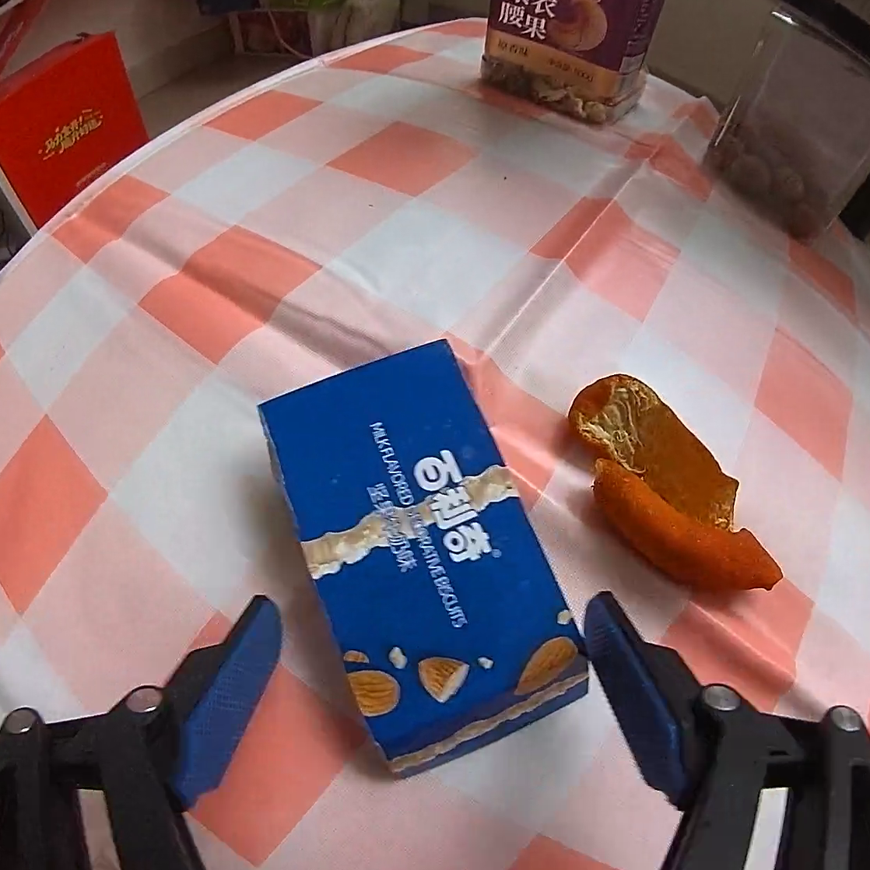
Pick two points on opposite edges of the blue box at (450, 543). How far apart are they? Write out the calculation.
Actual span ~ 5.1 cm
Opposite edges: (318, 597), (525, 513)
Span in pixels = sqrt((525 - 318)**2 + (597 - 513)**2) = 223 px
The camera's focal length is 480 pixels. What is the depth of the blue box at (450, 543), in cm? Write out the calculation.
Distance from the camera = focal length * actual span / span in pixels = 480 * 5.1 / 223 = 11.0 cm
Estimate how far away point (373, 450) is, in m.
0.116
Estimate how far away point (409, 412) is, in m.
0.120
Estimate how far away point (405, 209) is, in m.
0.180
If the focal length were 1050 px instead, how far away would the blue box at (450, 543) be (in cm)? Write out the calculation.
Distance from the camera = focal length * actual span / span in pixels = 1050 * 5.1 / 223 = 24.0 cm
